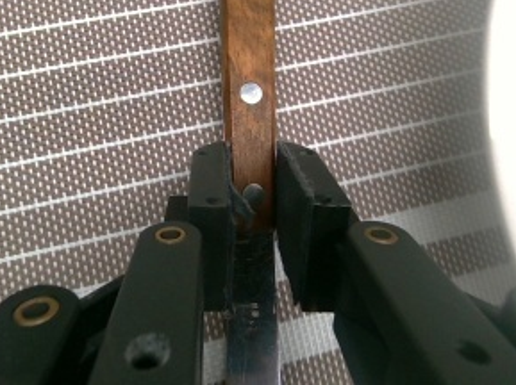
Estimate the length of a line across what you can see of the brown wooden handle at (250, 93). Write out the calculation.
Actual size ≈ 1.3 cm
Edges: (224, 93), (274, 93)
Apparent size = 274 - 224 = 50 px
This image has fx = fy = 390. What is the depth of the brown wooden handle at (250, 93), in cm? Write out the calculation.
Depth = focal length * actual size / apparent size = 390 * 1.3 / 50 = 10.1 cm
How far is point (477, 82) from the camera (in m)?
0.127
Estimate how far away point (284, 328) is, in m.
0.106
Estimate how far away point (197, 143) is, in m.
0.117
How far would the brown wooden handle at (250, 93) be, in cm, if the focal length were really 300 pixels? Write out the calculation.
Depth = focal length * actual size / apparent size = 300 * 1.3 / 50 = 7.8 cm
